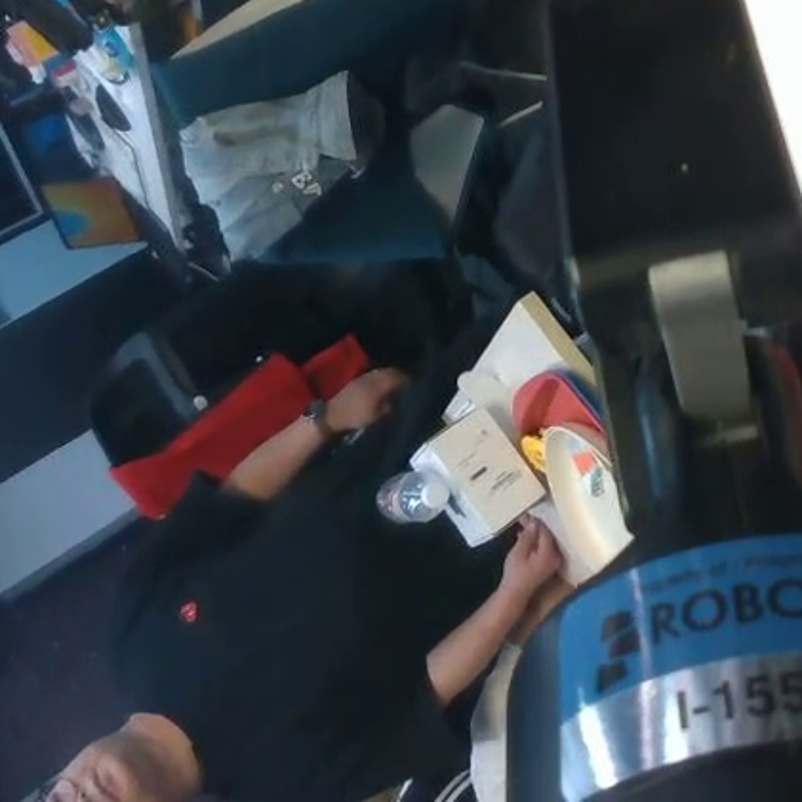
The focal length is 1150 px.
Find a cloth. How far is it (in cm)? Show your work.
Pixel: (265, 402)
Endpoints: (133, 499), (355, 341)
Span in pixels = √((355 − 133)² + (499 − 341)²) = 272 px
Real span ≈ 54.3 cm
Depth = focal length × real span / span in pixels = 1150 × 54.3 / 272 = 229.6 cm
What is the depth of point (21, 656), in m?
4.713
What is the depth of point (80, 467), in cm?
482.9
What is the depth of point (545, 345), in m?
1.349
